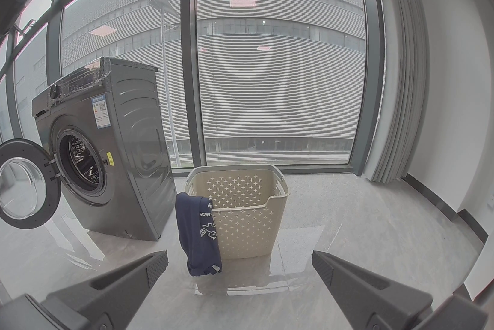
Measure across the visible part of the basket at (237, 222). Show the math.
Real size ≈ 41.3 cm
Edges: (235, 165), (239, 258)
Apparent size = √((239 - 235)² + (258 - 165)²) = 93 px
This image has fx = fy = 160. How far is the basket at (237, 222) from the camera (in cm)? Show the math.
Depth = focal length × real size / apparent size = 160 × 41.3 / 93 = 71.1 cm
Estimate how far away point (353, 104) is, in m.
1.116
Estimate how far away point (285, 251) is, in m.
0.676
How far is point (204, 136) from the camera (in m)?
1.270
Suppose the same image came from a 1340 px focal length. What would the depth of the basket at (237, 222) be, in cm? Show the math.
Depth = focal length × real size / apparent size = 1340 × 41.3 / 93 = 595.1 cm
